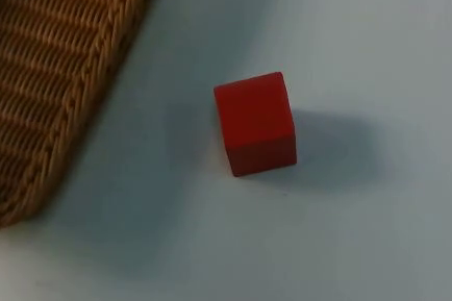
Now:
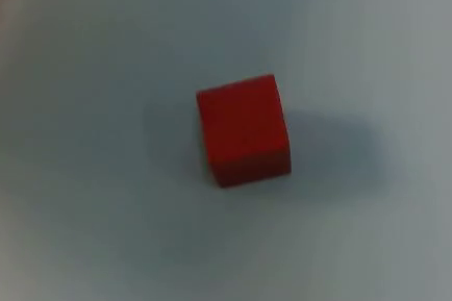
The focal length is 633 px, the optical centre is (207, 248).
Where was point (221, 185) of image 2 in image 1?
[235, 174]
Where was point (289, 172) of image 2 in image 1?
[296, 162]
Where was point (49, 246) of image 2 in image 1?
[79, 228]
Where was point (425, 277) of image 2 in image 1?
[419, 253]
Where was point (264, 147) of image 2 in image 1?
[274, 134]
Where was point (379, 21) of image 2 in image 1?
[377, 33]
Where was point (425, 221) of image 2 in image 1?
[419, 204]
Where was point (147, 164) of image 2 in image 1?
[168, 156]
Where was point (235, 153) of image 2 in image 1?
[248, 140]
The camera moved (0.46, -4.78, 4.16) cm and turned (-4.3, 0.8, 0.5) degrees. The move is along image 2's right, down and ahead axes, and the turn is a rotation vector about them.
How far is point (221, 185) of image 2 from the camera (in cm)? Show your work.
Same point in image 1: (235, 174)
Lens distortion: small
With the camera's turn undone = (235, 174) rotated by (4.3, -0.8, -0.5) degrees = (226, 125)
Parallax in y = 125 - 185 = -60 px
Pixels from centre = 125 - 248 = -123 px
Depth = (focal length * move down - pixels from centre * move ahead) / parallax = (633 * (-4.78) - (-123) * 4.16) / (-60) = (-3025.74 - (-511.68)) / (-60) = -2514.06 / (-60) = 41.9 cm
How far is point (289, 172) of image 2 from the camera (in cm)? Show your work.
Same point in image 1: (296, 162)
Lens distortion: small
With the camera's turn undone = (296, 162) rotated by (4.3, -0.8, -0.5) degrees = (287, 112)
Parallax in y = 112 - 172 = -60 px
Pixels from centre = 112 - 248 = -136 px
Depth = (focal length * move down - pixels from centre * move ahead) / parallax = (633 * (-4.78) - (-136) * 4.16) / (-60) = (-3025.74 - (-565.76)) / (-60) = -2459.98 / (-60) = 41.0 cm
